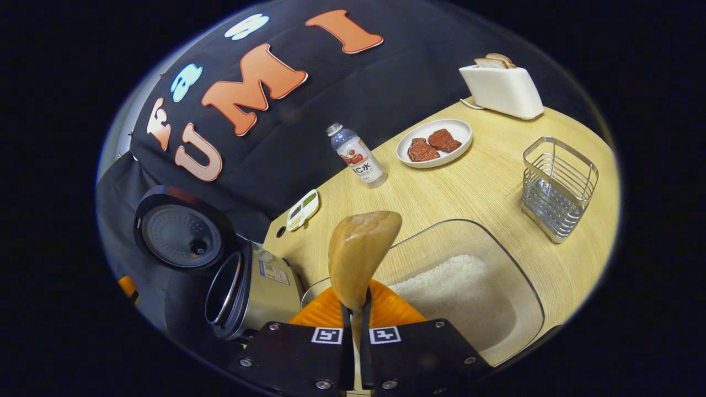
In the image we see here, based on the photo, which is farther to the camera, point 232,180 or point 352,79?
point 232,180

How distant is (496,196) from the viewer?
215 mm

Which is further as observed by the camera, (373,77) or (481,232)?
(373,77)

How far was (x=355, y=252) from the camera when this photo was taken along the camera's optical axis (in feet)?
0.264

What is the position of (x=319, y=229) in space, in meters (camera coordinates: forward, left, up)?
(0.484, 0.098, -0.084)

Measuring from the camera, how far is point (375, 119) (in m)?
0.565

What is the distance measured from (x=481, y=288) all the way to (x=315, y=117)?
2.189 feet

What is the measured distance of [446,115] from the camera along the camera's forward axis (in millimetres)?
479

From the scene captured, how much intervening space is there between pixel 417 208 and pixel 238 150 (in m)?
0.692

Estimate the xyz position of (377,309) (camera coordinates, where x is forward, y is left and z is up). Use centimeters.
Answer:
(9.1, -1.4, -7.5)

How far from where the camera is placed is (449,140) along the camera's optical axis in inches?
13.94

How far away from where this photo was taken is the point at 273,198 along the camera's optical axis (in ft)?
2.532

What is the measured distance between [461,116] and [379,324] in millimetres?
607

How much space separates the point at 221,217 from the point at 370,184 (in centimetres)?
35.5

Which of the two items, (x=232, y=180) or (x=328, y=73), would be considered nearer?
(x=328, y=73)

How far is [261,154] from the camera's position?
24.10 inches

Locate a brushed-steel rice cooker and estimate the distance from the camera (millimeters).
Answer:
[259, 286], 200 millimeters

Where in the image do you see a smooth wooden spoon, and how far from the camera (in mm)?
[361,253], 81 mm

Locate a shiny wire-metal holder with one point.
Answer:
(557,187)

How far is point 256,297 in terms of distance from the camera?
179 millimetres
